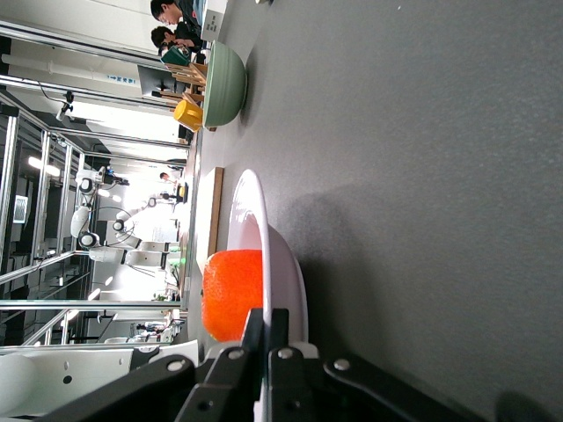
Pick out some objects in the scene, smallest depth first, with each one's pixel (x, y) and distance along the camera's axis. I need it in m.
1. orange fruit: [232, 286], 0.207 m
2. green bowl: [225, 90], 0.489 m
3. yellow cup: [190, 115], 0.966 m
4. wooden block: [194, 81], 1.023 m

